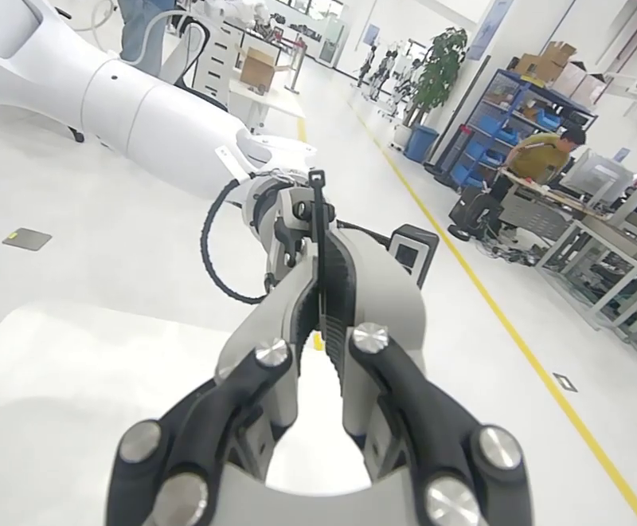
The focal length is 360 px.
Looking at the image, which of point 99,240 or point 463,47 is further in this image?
point 463,47

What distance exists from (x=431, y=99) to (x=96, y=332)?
5.43m

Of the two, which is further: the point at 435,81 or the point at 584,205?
the point at 435,81

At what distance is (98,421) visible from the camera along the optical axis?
1.401ft

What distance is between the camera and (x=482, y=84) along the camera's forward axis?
14.654 feet

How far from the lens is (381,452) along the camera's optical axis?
0.08 meters

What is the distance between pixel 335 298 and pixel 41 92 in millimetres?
364

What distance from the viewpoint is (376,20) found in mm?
6307

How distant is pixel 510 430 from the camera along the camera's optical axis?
1.69 meters

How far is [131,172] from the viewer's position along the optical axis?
7.063ft

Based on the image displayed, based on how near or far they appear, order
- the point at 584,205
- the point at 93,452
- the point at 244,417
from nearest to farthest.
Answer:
the point at 244,417 → the point at 93,452 → the point at 584,205

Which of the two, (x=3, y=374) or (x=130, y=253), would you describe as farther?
(x=130, y=253)

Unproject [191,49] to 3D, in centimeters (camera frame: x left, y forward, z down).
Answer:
(91.2, 250.8, -154.0)

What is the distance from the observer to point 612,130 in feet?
16.04

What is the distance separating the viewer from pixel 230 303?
64.63 inches

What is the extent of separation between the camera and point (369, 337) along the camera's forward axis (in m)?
0.09

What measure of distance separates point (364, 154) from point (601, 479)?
12.615ft

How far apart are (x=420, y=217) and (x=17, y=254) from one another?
313.0cm

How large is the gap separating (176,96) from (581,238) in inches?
171.81

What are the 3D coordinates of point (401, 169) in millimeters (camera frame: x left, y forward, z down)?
(-1112, 4674, -1251)

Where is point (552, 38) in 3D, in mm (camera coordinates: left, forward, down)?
(-2806, 4157, -2693)

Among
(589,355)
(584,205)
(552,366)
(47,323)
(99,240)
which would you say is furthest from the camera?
(584,205)

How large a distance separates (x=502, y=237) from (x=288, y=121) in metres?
2.82
